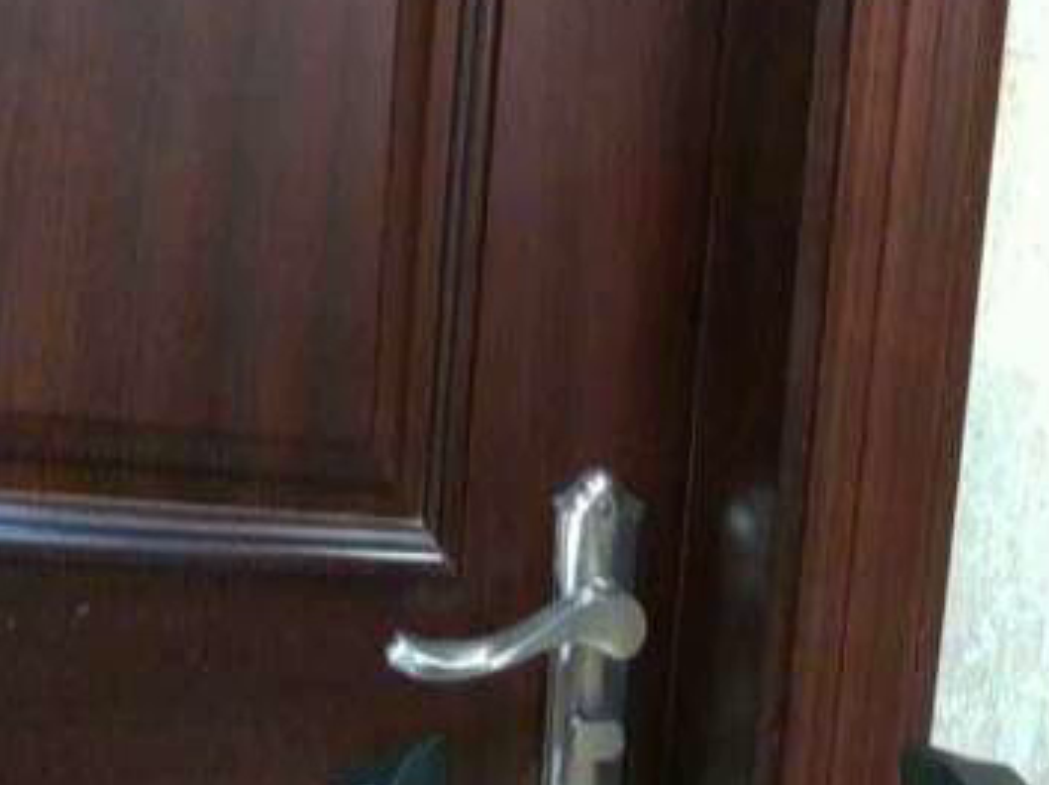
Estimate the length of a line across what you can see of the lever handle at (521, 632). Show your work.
True span ≈ 11.7 cm
Edges: (386, 652), (642, 615)
Span in the image = √((642 - 386)² + (652 - 615)²) = 259 px
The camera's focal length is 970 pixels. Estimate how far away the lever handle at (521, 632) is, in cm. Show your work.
Depth = focal length × true span / span in the image = 970 × 11.7 / 259 = 43.8 cm
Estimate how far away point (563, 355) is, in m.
0.47
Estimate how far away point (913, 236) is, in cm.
39.9
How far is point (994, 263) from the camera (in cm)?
43.1
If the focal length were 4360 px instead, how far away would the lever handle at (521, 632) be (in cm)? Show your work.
Depth = focal length × true span / span in the image = 4360 × 11.7 / 259 = 197.0 cm
